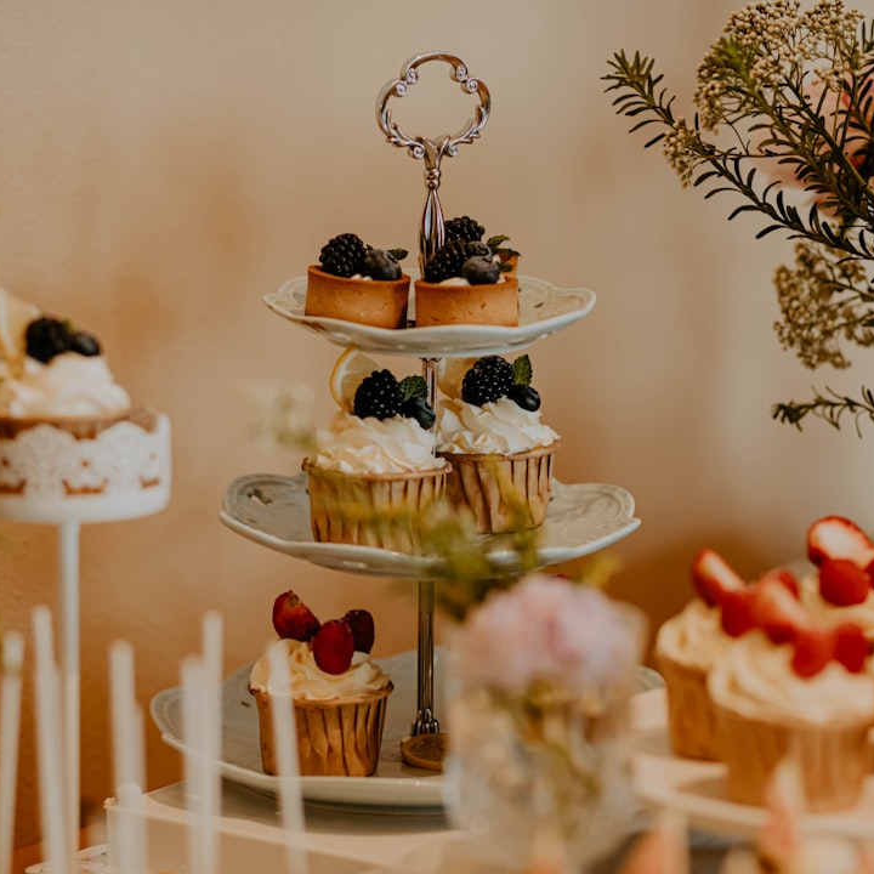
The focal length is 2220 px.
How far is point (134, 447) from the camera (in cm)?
92.1
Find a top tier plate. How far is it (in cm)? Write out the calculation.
Position in the image: (446, 336)
Opposite edges: (270, 308), (590, 311)
Size in the image = √((590 - 270)² + (311 - 308)²) = 320 px
Actual size ≈ 15.4 cm
Depth = focal length × actual size / size in the image = 2220 × 15.4 / 320 = 106.8 cm
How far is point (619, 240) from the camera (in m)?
1.443
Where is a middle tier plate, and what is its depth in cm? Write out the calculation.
Position in the image: (290, 528)
Opposite edges: (220, 516), (633, 528)
Size in the image = √((633 - 220)² + (528 - 516)²) = 413 px
Actual size ≈ 21.0 cm
Depth = focal length × actual size / size in the image = 2220 × 21.0 / 413 = 112.9 cm
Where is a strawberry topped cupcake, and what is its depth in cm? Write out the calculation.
Position in the image: (324, 691)
Opposite edges: (295, 592), (342, 776)
Size in the image = √((342 - 295)² + (776 - 592)²) = 190 px
Actual size ≈ 9.4 cm
Depth = focal length × actual size / size in the image = 2220 × 9.4 / 190 = 109.8 cm
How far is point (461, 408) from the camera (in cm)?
114.5
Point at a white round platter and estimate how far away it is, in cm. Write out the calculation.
Position in the image: (335, 789)
Opposite edges: (163, 738), (658, 687)
Size in the image = √((658 - 163)² + (738 - 687)²) = 498 px
Actual size ≈ 25.2 cm
Depth = focal length × actual size / size in the image = 2220 × 25.2 / 498 = 112.3 cm
